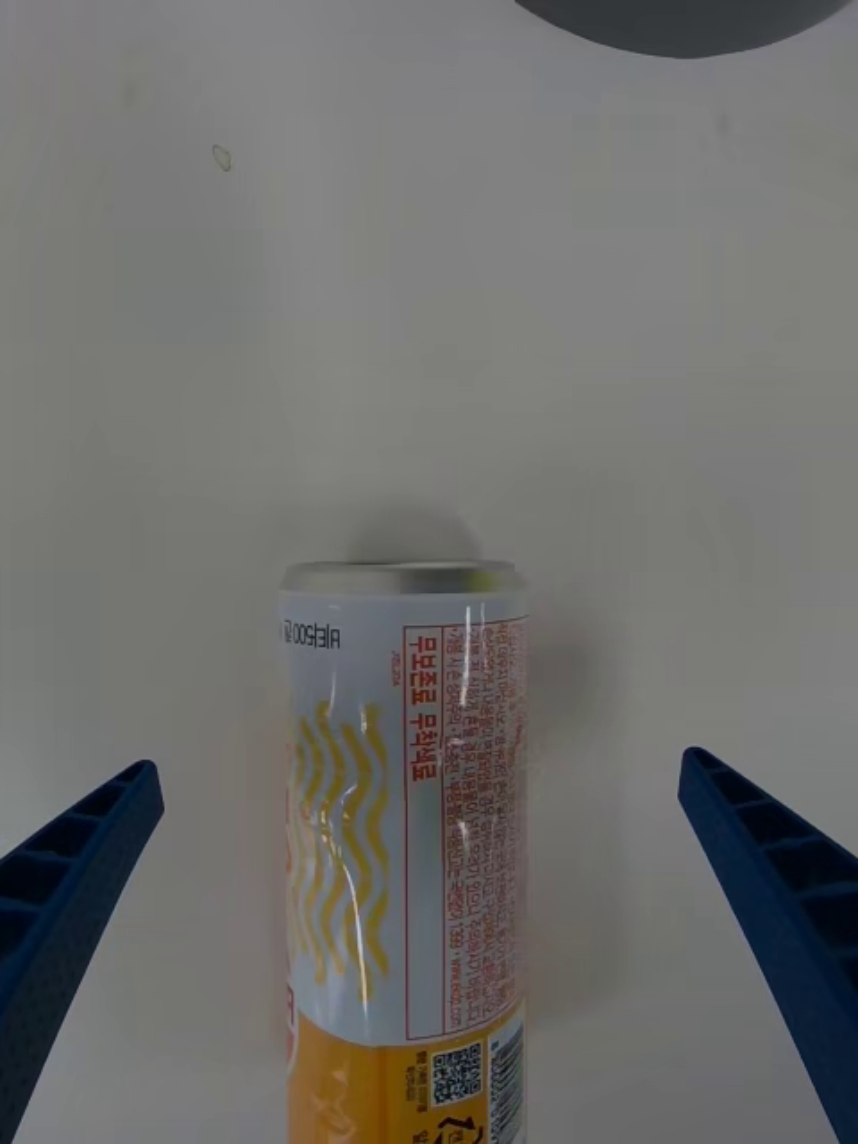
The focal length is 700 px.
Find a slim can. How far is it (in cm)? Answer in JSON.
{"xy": [404, 812], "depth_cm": 12.6}
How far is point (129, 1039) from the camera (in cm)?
17.3
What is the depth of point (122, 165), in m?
0.165
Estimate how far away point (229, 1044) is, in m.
0.176
